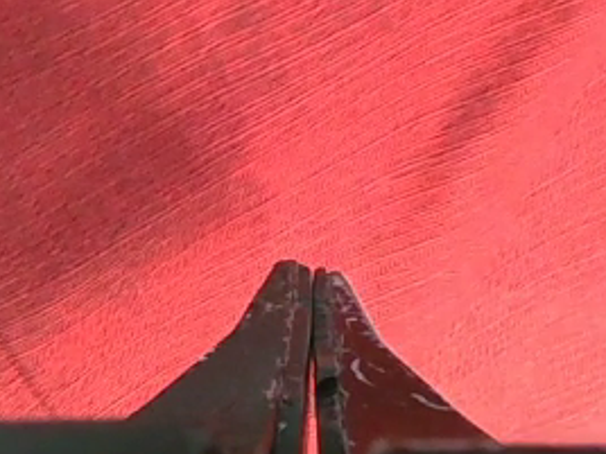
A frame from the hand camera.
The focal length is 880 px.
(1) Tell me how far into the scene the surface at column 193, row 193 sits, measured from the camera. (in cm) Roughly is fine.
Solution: About 16 cm.
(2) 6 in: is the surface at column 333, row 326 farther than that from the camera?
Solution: No.
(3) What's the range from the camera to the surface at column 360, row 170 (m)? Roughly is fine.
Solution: About 0.17 m.
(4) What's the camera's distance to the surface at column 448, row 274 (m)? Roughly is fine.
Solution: About 0.20 m.
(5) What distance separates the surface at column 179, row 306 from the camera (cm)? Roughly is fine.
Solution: About 17 cm.
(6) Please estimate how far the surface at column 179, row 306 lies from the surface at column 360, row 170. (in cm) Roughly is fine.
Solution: About 4 cm.
